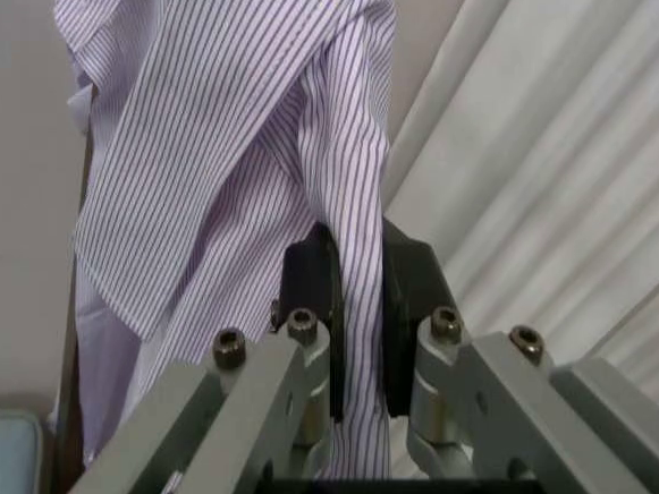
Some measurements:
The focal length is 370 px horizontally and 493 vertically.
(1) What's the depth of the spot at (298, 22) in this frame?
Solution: 4.8 inches.
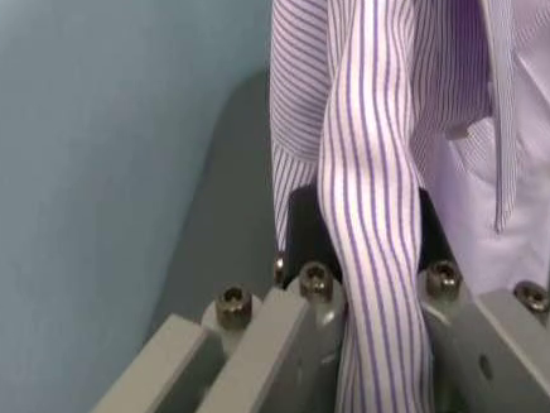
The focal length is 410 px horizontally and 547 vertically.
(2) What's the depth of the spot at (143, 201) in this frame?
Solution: 24.4 inches.
